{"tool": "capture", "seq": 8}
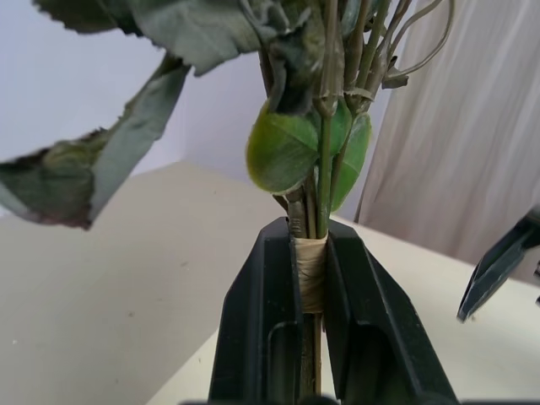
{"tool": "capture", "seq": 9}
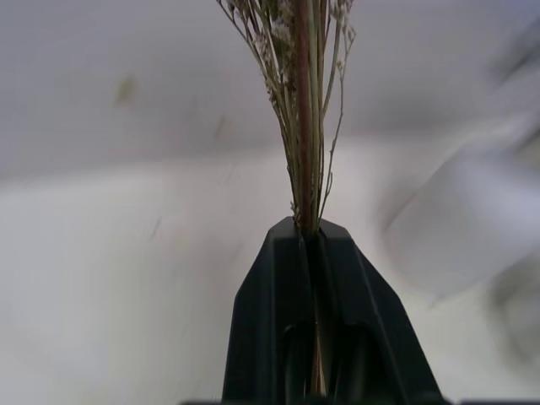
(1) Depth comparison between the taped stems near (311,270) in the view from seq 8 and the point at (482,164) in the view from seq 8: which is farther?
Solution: The point at (482,164) in the view from seq 8.
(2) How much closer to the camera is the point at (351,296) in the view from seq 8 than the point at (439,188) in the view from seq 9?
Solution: 155 mm.
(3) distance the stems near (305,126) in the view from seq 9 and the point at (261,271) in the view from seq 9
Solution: About 36 mm.
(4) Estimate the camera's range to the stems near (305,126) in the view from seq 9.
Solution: About 80 mm.
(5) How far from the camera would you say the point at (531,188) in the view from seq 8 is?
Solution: About 992 mm.
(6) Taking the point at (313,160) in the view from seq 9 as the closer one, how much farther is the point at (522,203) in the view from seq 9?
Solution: About 99 mm.
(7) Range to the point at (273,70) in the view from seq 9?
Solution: About 80 mm.
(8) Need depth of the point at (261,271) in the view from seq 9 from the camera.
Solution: About 71 mm.
